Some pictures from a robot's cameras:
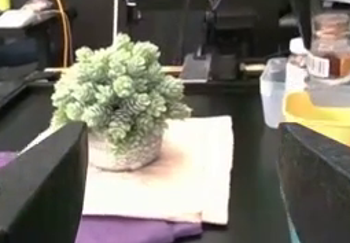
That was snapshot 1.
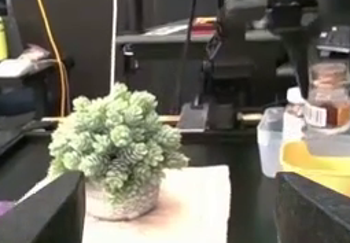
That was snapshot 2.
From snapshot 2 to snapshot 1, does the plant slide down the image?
no
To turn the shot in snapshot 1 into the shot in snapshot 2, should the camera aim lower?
no
